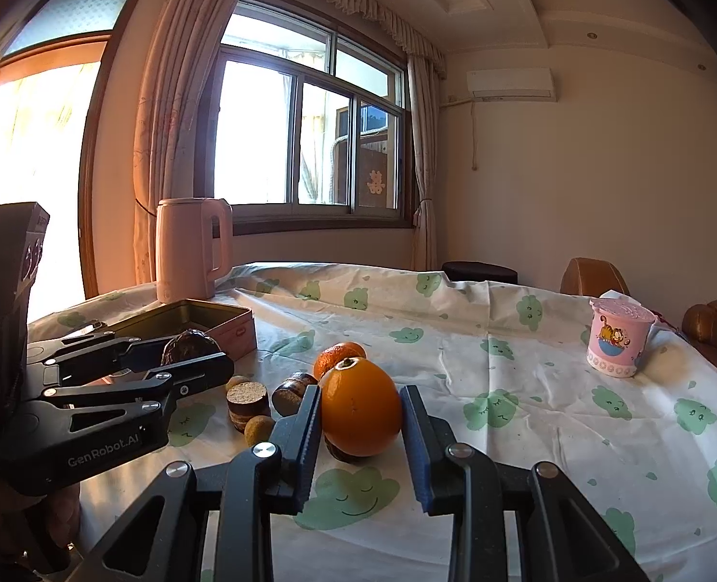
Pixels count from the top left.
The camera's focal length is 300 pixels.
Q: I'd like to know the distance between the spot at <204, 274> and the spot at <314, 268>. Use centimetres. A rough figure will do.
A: about 23 centimetres
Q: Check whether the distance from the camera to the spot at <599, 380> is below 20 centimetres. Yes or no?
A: no
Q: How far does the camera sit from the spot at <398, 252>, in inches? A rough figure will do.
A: about 93 inches
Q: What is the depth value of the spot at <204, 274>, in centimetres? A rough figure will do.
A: about 55 centimetres
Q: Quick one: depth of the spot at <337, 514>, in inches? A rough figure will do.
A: about 5 inches
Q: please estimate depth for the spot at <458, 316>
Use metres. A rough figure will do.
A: about 0.43 metres
